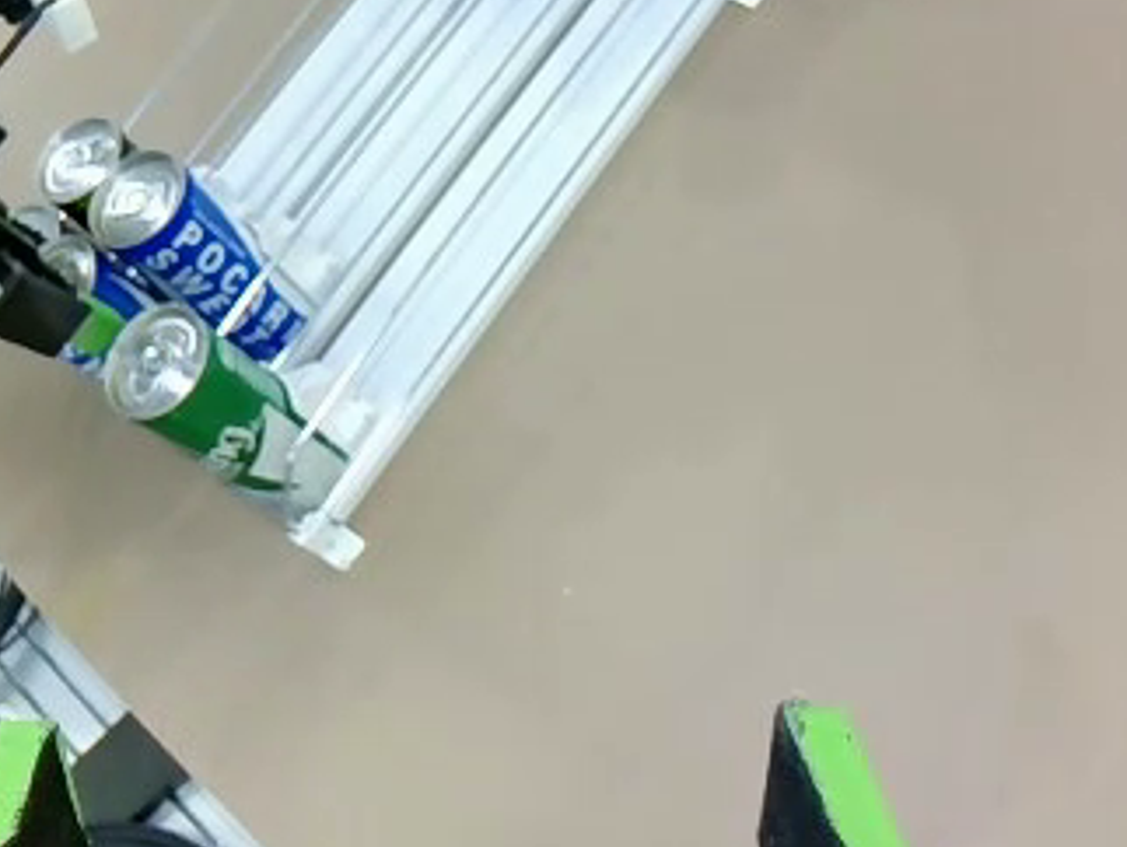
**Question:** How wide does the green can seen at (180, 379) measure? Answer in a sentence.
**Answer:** The real-world width of the green can seen at (180, 379) is close to 4.8 cm.

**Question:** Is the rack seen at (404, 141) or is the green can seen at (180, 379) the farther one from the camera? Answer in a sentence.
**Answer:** Depth comparison of the rack seen at (404, 141) and the green can seen at (180, 379): the farther is the rack.

